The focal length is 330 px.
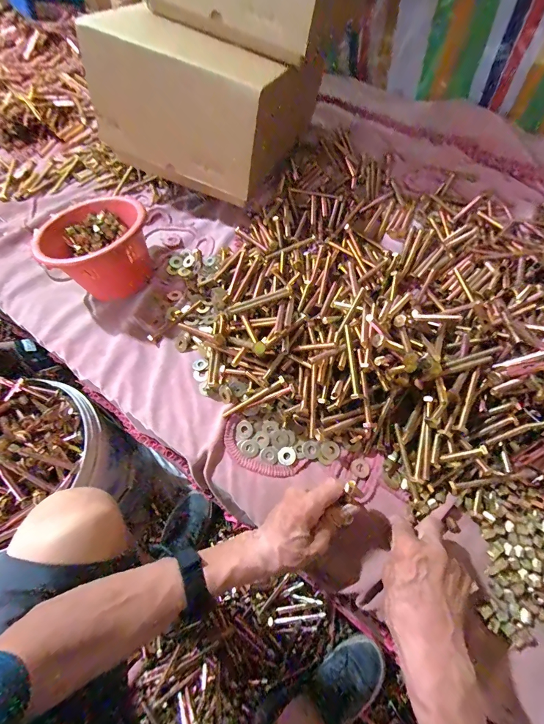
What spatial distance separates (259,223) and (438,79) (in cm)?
59.4

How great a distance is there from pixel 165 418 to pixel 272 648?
0.531 meters

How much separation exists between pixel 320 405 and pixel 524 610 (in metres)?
0.325

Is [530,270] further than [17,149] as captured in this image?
No

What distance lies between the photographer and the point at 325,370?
0.455 metres

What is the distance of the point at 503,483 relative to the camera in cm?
42.1

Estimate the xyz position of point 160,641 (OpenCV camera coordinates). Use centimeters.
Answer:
(-23.1, 57.8, 67.8)

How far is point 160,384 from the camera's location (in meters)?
0.507

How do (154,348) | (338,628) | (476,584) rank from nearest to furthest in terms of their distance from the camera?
1. (476,584)
2. (154,348)
3. (338,628)

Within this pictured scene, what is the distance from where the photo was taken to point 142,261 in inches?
21.55

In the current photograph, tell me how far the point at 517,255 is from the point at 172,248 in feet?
2.044

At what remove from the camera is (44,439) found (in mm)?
560

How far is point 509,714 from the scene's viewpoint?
0.352m

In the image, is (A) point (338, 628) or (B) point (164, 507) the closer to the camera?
(A) point (338, 628)

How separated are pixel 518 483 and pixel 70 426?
71.0 centimetres

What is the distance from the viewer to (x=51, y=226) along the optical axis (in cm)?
54.5

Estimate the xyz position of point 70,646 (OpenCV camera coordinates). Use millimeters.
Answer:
(-173, 244, 281)

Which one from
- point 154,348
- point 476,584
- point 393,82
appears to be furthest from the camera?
point 393,82

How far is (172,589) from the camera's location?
0.332 metres

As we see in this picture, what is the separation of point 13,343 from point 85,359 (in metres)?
0.498

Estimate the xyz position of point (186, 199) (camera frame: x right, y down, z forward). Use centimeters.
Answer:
(-18.1, -34.6, 69.7)

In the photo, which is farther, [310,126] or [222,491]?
[310,126]

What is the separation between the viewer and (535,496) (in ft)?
1.344
